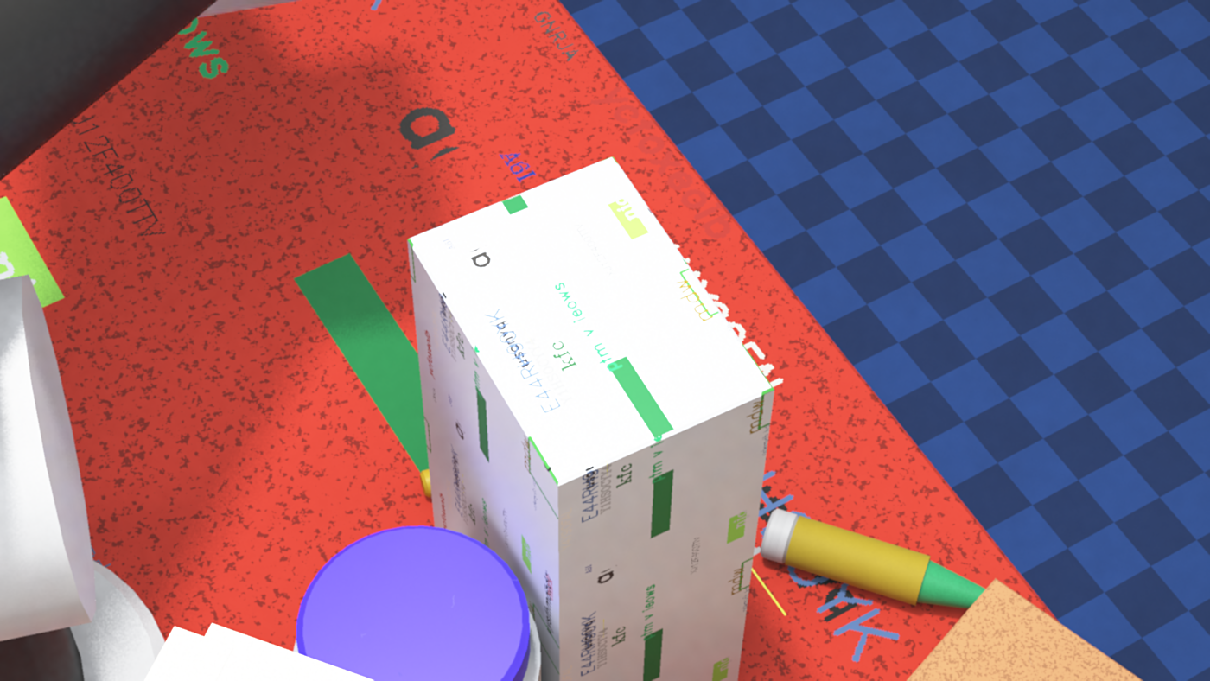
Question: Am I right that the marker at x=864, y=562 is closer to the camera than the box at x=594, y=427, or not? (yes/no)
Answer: no

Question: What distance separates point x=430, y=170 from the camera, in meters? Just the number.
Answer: 0.846

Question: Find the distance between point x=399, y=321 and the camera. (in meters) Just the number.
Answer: 0.806

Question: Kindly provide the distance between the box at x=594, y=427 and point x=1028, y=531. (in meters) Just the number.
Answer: 1.018

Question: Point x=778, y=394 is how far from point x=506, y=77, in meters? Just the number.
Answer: 0.174

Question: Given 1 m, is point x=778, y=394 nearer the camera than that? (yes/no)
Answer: yes

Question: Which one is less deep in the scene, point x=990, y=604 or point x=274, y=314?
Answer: point x=990, y=604

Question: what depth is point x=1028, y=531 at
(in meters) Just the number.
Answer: 1.548

